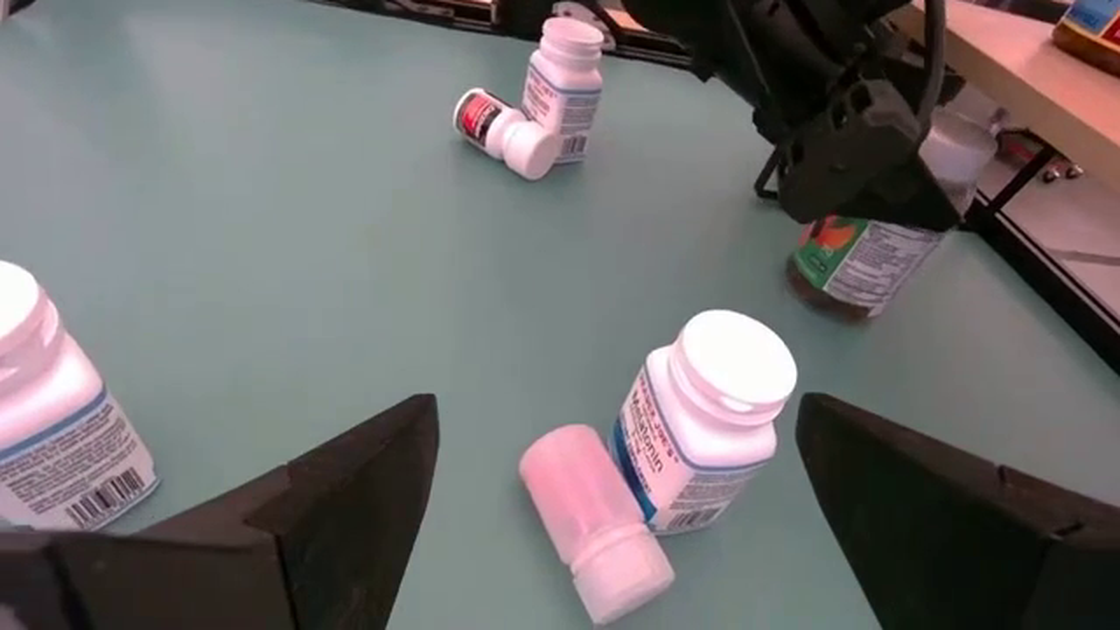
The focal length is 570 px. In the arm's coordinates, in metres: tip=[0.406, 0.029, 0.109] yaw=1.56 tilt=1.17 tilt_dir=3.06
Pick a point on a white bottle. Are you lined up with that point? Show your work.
White bottle: pixel (693, 438)
Spot straight below the gripper: (530, 623)
Offset right in the picture ≈ 0.042 m
Offset up in the picture ≈ 0.037 m
Picture right, in the arm's axes = (cos(yaw), sin(yaw)) = (cos(1.56), sin(1.56)) = (0.011, 1.000)
Picture up, in the arm's axes = (-sin(yaw), cos(yaw)) = (-1.000, 0.011)
Move = offset right × picture right + offset up × picture up = 0.042 × (0.011, 1.000) + 0.037 × (-1.000, 0.011) = (-0.037, 0.042) m
Target = tip + move = (0.406, 0.029) + (-0.037, 0.042) = (0.369, 0.071) m
Distance to move = √((-0.037)² + 0.042²) = 0.056 m
Lined up (within 0.02 m)? 0.056 ≥ 0.02, so no
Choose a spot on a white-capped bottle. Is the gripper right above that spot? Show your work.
White-capped bottle: pixel (562, 79)
Spot straight below the gripper: (530, 623)
Offset right in the picture ≈ -0.004 m
Offset up in the picture ≈ 0.291 m
Picture right, in the arm's axes = (cos(yaw), sin(yaw)) = (cos(1.56), sin(1.56)) = (0.011, 1.000)
Picture up, in the arm's axes = (-sin(yaw), cos(yaw)) = (-1.000, 0.011)
Move = offset right × picture right + offset up × picture up = -0.004 × (0.011, 1.000) + 0.291 × (-1.000, 0.011) = (-0.291, -0.001) m
Target = tip + move = (0.406, 0.029) + (-0.291, -0.001) = (0.115, 0.028) m
Distance to move = √((-0.291)² + (-0.001)²) = 0.291 m
Lined up (within 0.02 m)? 0.291 ≥ 0.02, so no
